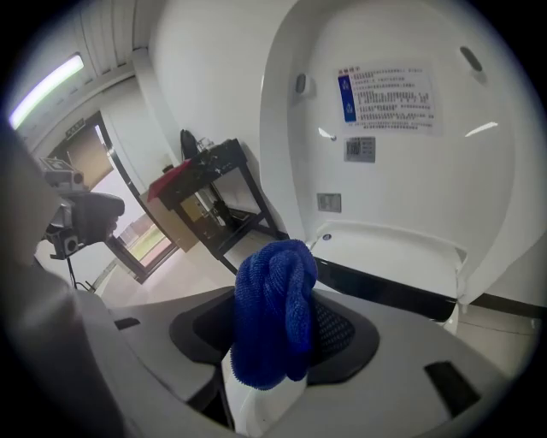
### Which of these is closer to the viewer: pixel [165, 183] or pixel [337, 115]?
pixel [337, 115]

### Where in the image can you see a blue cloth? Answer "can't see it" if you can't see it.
[275, 310]

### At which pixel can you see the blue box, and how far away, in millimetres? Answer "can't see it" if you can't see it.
can't see it

